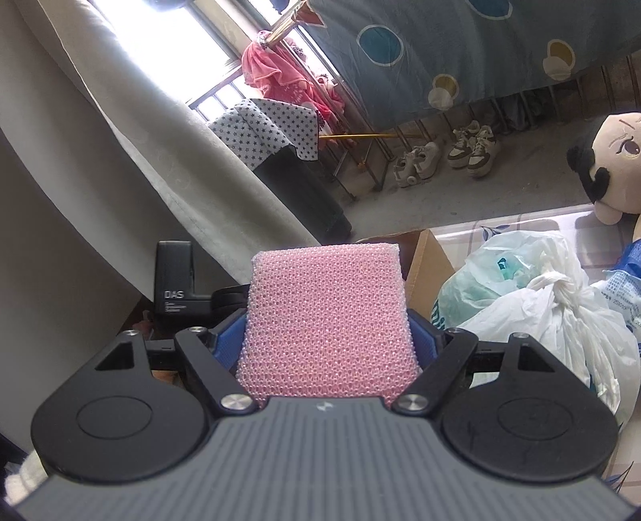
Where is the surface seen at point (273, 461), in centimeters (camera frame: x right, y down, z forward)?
(-1.0, 3.7, 4.1)

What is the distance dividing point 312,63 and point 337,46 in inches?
14.76

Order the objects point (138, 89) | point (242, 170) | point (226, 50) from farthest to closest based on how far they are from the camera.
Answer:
point (226, 50) > point (242, 170) > point (138, 89)

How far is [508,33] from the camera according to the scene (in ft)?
2.58

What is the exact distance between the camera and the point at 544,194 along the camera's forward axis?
857mm

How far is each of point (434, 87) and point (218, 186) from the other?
106.6cm

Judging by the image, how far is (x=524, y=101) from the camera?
1.01 meters

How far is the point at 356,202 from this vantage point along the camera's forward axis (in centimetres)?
169.5

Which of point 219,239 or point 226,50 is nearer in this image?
point 219,239

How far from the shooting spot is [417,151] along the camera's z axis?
143.0 centimetres

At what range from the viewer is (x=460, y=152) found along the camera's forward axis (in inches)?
49.26

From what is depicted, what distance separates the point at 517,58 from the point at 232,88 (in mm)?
1619

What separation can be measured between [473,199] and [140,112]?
122.3 cm

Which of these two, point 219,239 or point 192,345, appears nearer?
point 192,345

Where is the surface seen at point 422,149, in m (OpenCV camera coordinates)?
(0.487, -0.503, 1.420)

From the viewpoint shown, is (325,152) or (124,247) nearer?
(124,247)

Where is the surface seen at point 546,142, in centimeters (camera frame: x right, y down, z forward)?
(95.6, -45.6, 98.3)

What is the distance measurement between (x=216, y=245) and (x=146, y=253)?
0.25 meters

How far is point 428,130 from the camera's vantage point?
1515mm

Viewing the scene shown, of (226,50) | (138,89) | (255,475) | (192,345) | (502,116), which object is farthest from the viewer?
(226,50)

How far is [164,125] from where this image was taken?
70.9 centimetres

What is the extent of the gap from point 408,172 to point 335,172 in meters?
0.45

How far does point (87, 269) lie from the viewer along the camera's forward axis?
847mm
